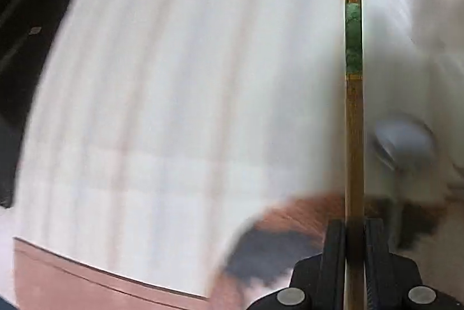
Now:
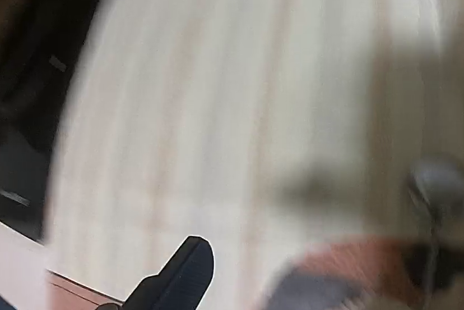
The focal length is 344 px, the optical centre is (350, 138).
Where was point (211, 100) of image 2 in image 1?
[182, 60]
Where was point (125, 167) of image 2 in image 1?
[94, 126]
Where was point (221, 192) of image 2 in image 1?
[187, 148]
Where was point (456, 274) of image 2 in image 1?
[421, 234]
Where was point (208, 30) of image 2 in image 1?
out of view
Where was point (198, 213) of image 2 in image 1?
[163, 170]
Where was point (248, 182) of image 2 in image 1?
[214, 138]
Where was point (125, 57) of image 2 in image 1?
[101, 21]
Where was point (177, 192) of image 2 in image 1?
[144, 150]
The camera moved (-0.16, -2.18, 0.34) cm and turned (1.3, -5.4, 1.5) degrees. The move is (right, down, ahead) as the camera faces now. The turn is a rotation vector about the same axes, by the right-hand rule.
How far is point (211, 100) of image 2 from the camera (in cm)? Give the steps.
Match in image 1: (182, 60)
Lens distortion: too large to triangulate
Depth ≈ 24.0 cm
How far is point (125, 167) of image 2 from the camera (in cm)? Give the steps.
Match in image 1: (94, 126)
Lens distortion: too large to triangulate
Depth ≈ 23.2 cm
